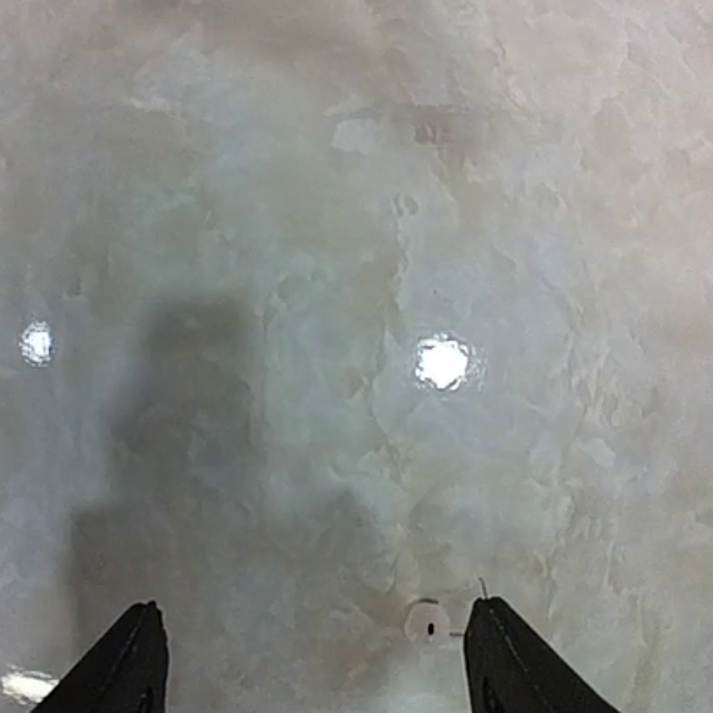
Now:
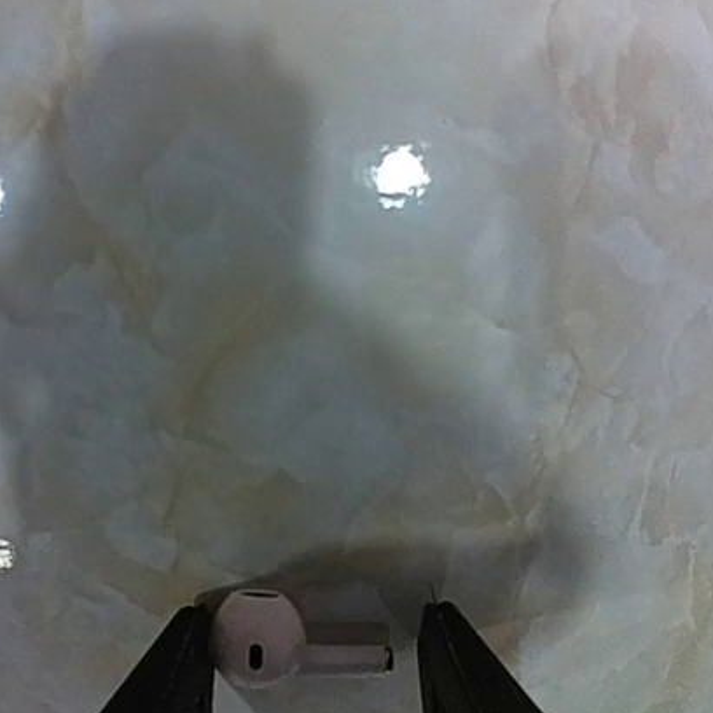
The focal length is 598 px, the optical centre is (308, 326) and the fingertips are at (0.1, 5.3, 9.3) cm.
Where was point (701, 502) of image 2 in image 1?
[641, 572]
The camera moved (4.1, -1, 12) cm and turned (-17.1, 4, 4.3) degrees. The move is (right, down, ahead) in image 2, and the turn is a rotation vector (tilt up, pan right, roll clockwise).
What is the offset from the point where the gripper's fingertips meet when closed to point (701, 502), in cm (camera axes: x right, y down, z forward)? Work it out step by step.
Same point in image 1: (641, 572)
Lens distortion: too large to triangulate
Estimated depth ≈ 9.3 cm
Right of the camera ≈ 7.5 cm
Down from the camera ≈ 3.4 cm
Offset = (right, down, depth) - fingertips = (7.5, 3.4, 9.3) - (0.1, 5.3, 9.3) = (7.4, -1.9, 0.0) cm
Between the fingers? no
